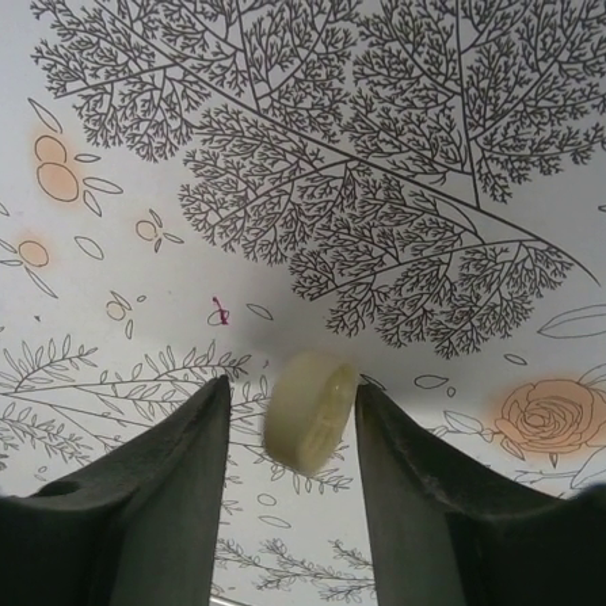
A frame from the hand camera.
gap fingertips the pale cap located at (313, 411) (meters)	0.014
